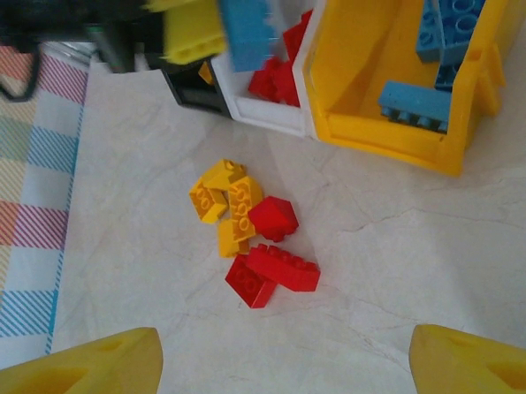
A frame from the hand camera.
Operator: Is the white bin @ [265, 113] higher or lower than the gripper's aim point in the wrist camera, and by what distance, in centimeters? Round it. Don't use digits.
Robot: one centimetre up
Operator: Going 10 centimetres along the direction the fingers point: short of the white bin @ [265, 113] still? True or false?
Robot: true
Operator: The white bin @ [265, 113] left of the gripper? True or false?
Robot: true
